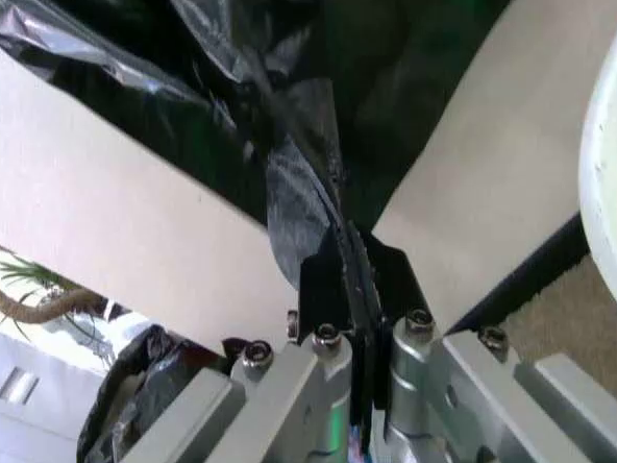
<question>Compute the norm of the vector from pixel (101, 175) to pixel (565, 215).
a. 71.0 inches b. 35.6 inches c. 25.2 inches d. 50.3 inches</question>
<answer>c</answer>
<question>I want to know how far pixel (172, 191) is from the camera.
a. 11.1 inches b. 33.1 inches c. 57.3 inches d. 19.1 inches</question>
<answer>d</answer>
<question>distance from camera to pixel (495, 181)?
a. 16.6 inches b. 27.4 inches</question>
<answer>a</answer>
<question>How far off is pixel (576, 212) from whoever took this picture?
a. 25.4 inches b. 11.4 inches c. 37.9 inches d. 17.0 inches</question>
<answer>d</answer>
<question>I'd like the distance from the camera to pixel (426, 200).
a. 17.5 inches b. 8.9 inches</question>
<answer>a</answer>
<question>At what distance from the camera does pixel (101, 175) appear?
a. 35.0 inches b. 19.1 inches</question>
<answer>b</answer>
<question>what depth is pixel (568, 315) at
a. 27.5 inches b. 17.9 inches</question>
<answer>b</answer>
